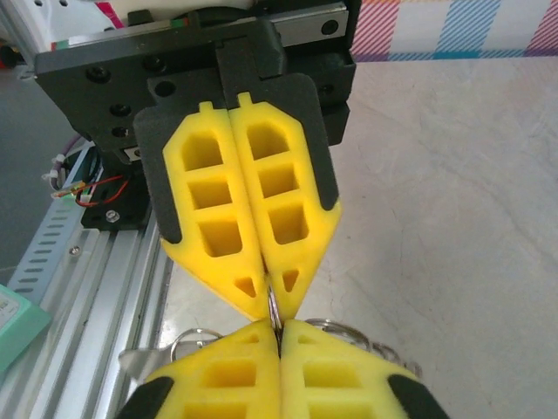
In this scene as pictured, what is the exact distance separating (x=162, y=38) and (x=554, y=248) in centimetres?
39.5

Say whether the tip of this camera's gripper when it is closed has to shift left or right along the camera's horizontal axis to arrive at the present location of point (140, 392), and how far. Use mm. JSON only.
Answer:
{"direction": "left", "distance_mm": 25}

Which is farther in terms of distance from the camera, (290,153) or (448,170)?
(448,170)

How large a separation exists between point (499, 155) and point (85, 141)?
54.0 cm

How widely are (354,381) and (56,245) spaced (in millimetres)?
370

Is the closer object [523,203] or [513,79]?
[523,203]

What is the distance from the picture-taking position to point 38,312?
0.920 feet

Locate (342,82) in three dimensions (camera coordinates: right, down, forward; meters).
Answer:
(0.026, -0.050, 0.133)

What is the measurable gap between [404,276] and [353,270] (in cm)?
4.7

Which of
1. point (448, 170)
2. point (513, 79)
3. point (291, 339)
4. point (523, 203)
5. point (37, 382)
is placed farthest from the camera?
point (513, 79)

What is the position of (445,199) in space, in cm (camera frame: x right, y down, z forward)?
(19.0, -1.2, 37.9)

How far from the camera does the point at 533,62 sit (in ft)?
1.906

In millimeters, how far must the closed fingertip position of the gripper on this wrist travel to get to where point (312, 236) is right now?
29

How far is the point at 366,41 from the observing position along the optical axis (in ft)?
2.057

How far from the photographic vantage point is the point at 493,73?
56.0cm

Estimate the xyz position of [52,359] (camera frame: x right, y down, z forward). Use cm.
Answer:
(-18.1, 12.1, 27.6)

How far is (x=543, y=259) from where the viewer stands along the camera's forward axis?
1.068ft

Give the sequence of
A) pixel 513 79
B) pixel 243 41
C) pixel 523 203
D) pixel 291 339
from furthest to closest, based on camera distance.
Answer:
pixel 513 79 > pixel 523 203 > pixel 243 41 > pixel 291 339

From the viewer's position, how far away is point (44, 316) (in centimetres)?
28.5

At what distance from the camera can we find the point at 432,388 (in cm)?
25.5

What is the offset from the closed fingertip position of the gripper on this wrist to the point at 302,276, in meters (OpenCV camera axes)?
(0.006, -0.017, 0.002)

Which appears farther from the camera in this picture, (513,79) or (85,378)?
(513,79)

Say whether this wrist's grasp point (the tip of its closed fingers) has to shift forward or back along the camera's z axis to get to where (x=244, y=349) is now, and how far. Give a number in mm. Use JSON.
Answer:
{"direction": "back", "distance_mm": 18}

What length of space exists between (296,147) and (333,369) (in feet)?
0.186

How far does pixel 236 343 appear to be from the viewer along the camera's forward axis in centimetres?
7.7

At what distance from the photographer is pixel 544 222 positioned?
35.5 cm

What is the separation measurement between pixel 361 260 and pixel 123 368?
22.7cm
